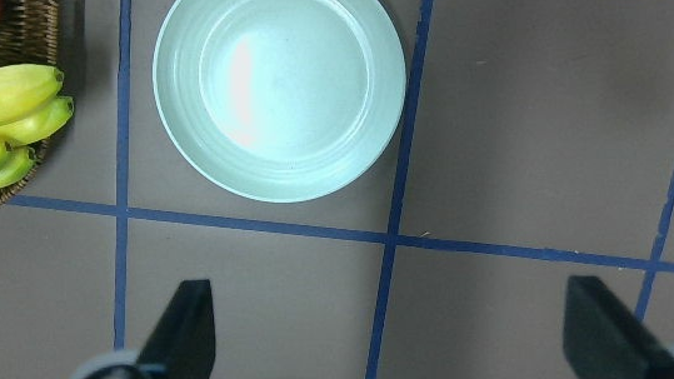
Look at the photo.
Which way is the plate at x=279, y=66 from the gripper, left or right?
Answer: Left
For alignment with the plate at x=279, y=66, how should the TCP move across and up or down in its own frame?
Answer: Left: 72 mm, then up: 37 mm
